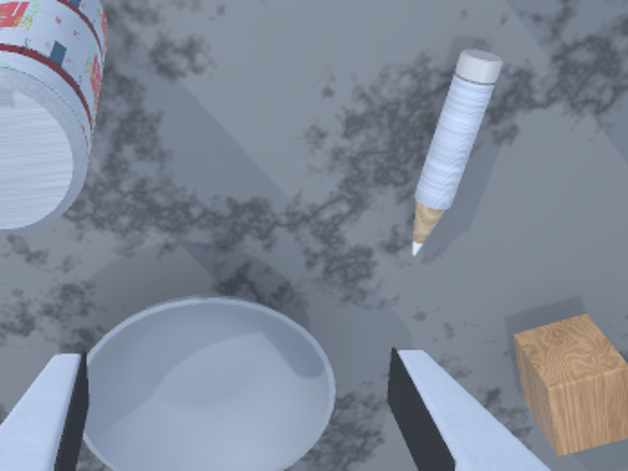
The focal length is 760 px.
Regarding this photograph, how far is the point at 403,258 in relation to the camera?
413 millimetres

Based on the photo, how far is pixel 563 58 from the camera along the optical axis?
1.214ft

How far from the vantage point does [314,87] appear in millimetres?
353

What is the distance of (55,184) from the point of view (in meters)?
0.209

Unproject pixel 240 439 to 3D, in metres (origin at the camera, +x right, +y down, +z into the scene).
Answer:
(-0.044, 0.118, 0.441)

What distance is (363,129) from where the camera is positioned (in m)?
0.369

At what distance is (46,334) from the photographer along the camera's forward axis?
397 millimetres

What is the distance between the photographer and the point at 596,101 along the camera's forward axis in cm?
38.5

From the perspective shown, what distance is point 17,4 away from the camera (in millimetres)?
244
